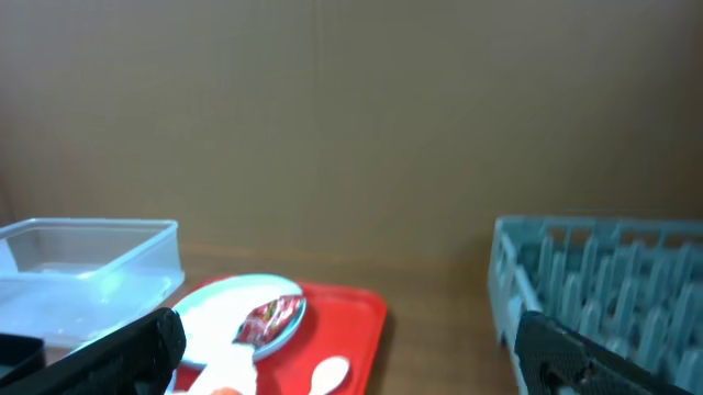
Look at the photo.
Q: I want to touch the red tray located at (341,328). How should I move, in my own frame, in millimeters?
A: 10 mm to the left; 273 mm down; 273 mm forward
